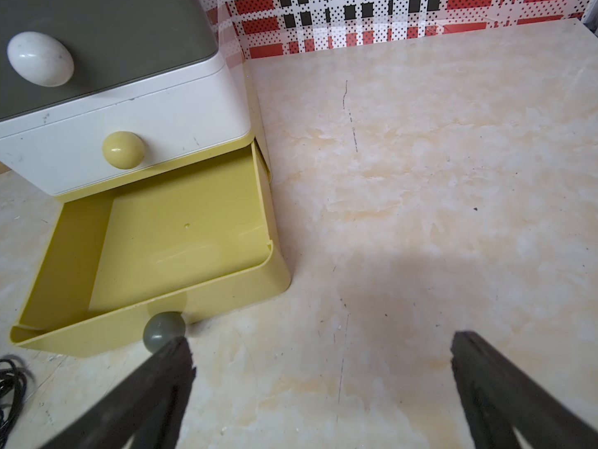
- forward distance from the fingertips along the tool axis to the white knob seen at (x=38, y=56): 11.8 cm.
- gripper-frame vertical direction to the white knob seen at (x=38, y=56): Up.
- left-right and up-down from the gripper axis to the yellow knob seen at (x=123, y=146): Left by 15.8 cm, then up by 2.4 cm.
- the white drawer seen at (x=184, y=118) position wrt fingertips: Left by 11.8 cm, then up by 3.9 cm, then forward by 17.5 cm.
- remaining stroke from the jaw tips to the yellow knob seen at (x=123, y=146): 15.0 cm.
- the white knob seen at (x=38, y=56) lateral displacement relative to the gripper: Left by 16.9 cm.
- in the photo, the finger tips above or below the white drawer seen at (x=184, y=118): Below.
